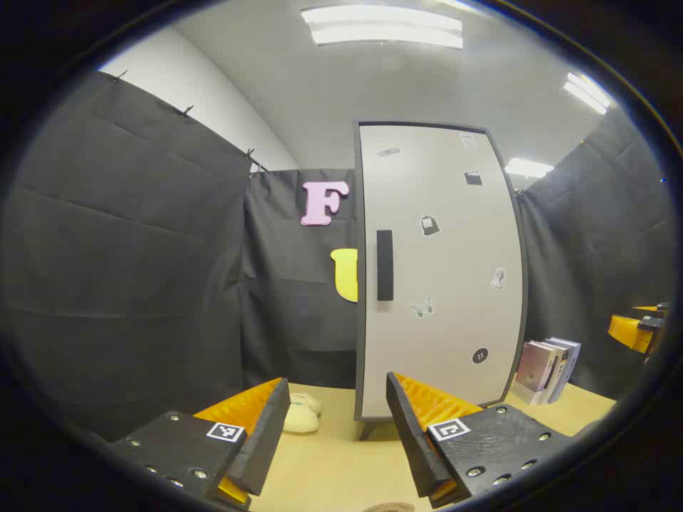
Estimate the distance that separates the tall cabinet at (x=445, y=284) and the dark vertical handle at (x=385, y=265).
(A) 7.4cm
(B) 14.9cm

(B) 14.9cm

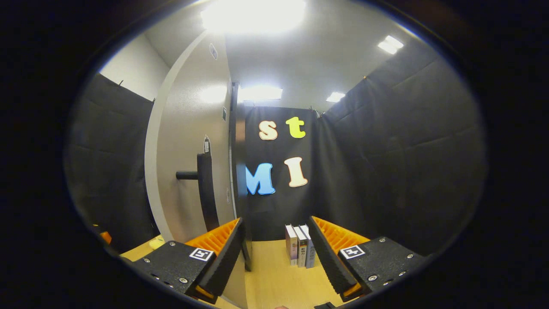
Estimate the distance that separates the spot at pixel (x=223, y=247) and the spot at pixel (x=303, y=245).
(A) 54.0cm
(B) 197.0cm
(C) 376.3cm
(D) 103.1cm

(A) 54.0cm

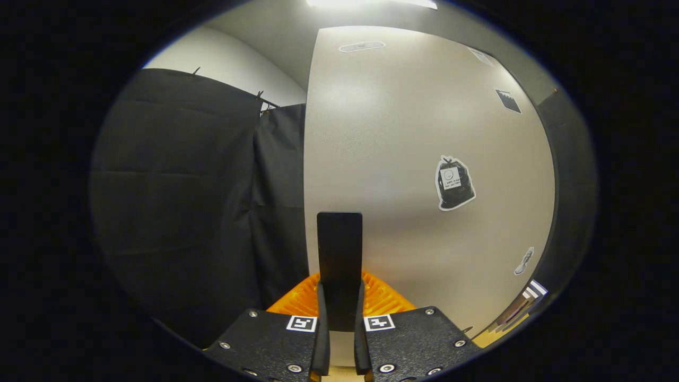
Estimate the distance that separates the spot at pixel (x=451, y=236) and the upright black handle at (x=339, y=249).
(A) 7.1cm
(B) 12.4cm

(B) 12.4cm

